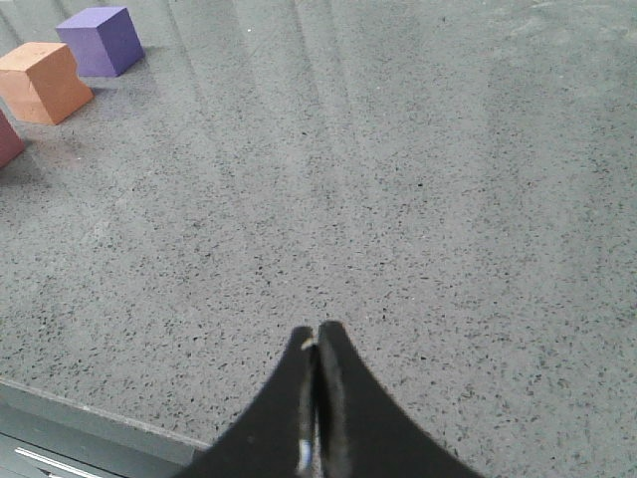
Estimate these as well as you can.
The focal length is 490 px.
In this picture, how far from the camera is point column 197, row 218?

14.1 in

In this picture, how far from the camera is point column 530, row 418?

8.4 in

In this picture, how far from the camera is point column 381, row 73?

18.8 in

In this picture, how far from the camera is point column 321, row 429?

3.8 in

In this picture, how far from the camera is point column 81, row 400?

10.2 in

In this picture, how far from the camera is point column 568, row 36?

18.3 in

